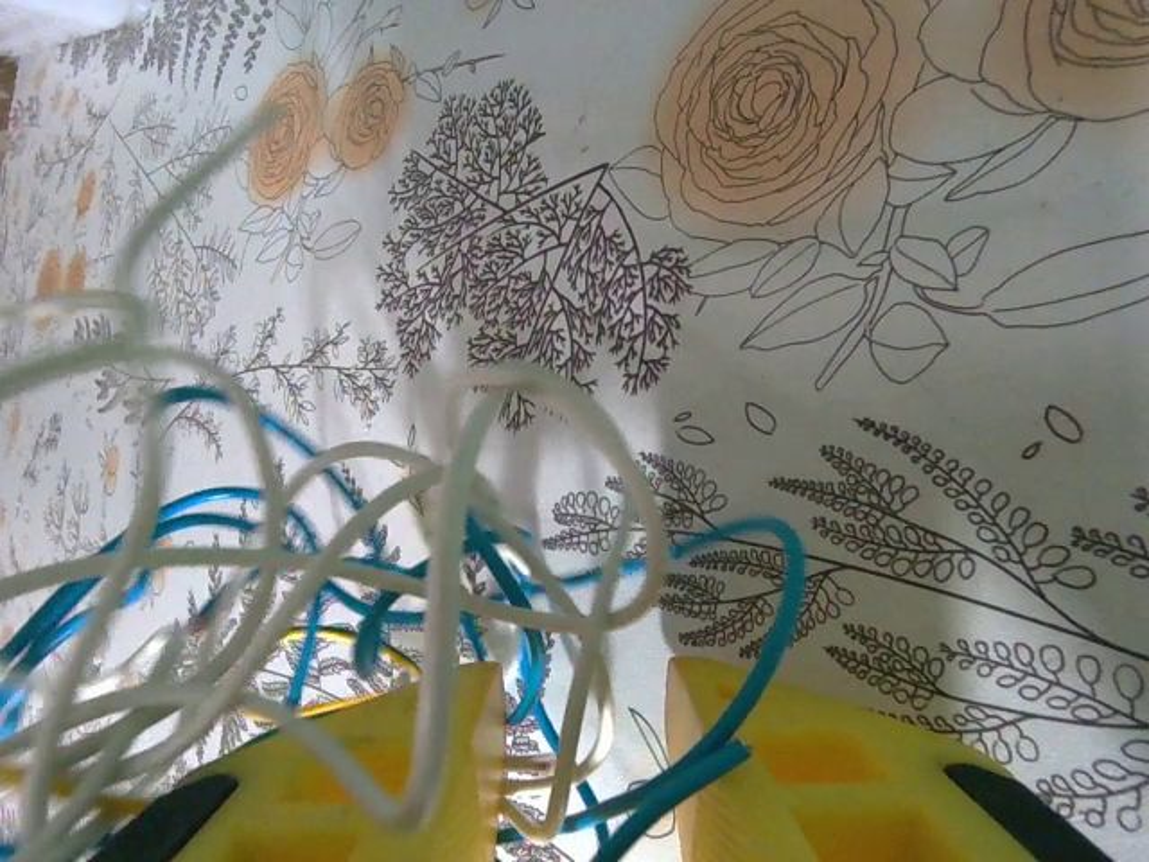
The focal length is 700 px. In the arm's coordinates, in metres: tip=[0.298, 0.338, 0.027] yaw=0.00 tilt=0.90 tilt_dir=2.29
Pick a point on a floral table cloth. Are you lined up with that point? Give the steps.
Floral table cloth: at (828, 237)
Spot straight below the gripper: (642, 685)
Gap right in the image ≈ 0.033 m
Gap up in the image ≈ 0.059 m
Image right, in the arm's axes = (cos(yaw), sin(yaw)) = (cos(0.00), sin(0.00)) = (1.000, 0.000)
Image up, in the arm's axes = (-sin(yaw), cos(yaw)) = (0.000, 1.000)
Move = gap right × image right + gap up × image up = 0.033 × (1.000, 0.000) + 0.059 × (0.000, 1.000) = (0.033, 0.059) m
Target = tip + move = (0.298, 0.338) + (0.033, 0.059) = (0.331, 0.397) m
Distance to move = √(0.033² + 0.059²) = 0.068 m
Lined up (within 0.02 m)? 0.068 ≥ 0.02, so no
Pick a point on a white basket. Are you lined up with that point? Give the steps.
White basket: at (45, 31)
Spot straight below the gripper: (642, 685)
Gap right in the image ≈ -0.267 m
Gap up in the image ≈ 0.240 m
Image right, in the arm's axes = (cos(yaw), sin(yaw)) = (cos(0.00), sin(0.00)) = (1.000, 0.000)
Image up, in the arm's axes = (-sin(yaw), cos(yaw)) = (0.000, 1.000)
Move = gap right × image right + gap up × image up = -0.267 × (1.000, 0.000) + 0.240 × (0.000, 1.000) = (-0.267, 0.240) m
Target = tip + move = (0.298, 0.338) + (-0.267, 0.240) = (0.031, 0.578) m
Distance to move = √((-0.267)² + 0.240²) = 0.359 m
Lined up (within 0.02 m)? 0.359 ≥ 0.02, so no
